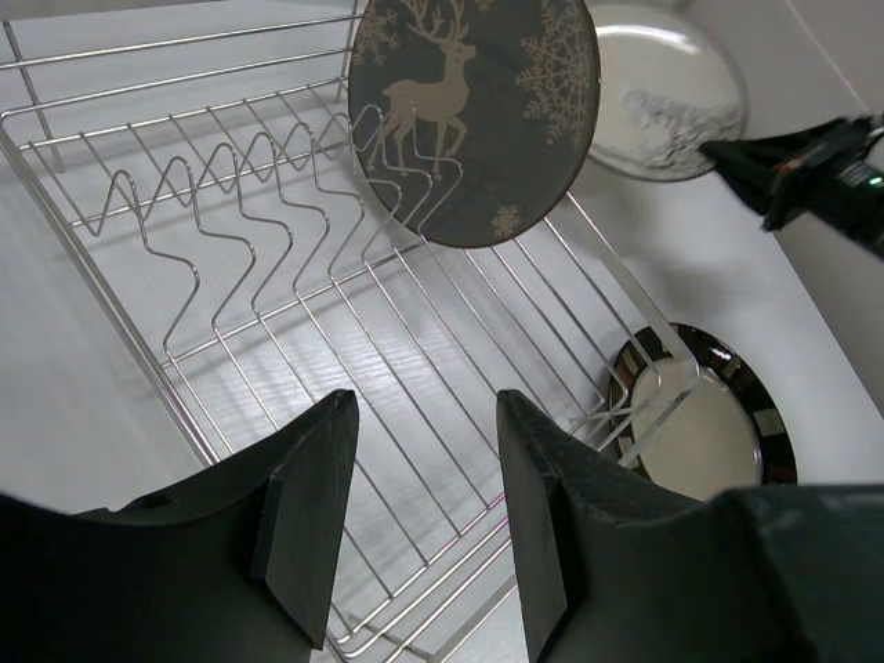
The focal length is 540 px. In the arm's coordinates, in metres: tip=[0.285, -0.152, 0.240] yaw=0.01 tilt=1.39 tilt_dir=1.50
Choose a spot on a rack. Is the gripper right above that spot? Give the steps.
Rack: pixel (207, 199)
Going straight down, the gripper lands at: (292, 524)
Gap right in the picture ≈ -0.093 m
Gap up in the picture ≈ 0.227 m
Picture right, in the arm's axes = (cos(yaw), sin(yaw)) = (cos(0.01), sin(0.01)) = (1.000, 0.010)
Picture up, in the arm's axes = (-sin(yaw), cos(yaw)) = (-0.010, 1.000)
Move = gap right × picture right + gap up × picture up = -0.093 × (1.000, 0.010) + 0.227 × (-0.010, 1.000) = (-0.095, 0.226) m
New position = tip + move = (0.285, -0.152) + (-0.095, 0.226) = (0.190, 0.074) m
Length of the move = √((-0.095)² + 0.226²) = 0.245 m
Lined up (within 0.02 m)? 0.245 ≥ 0.02, so no
